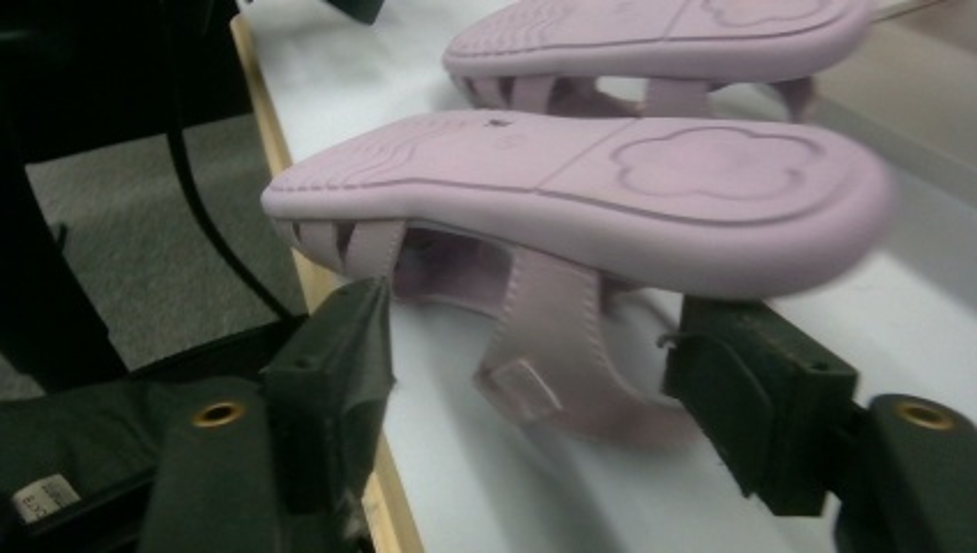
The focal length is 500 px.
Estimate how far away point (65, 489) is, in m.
0.23
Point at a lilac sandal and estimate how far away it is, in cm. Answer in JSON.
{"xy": [517, 213], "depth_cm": 10.3}
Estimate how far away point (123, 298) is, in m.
1.09
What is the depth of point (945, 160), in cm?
19.1
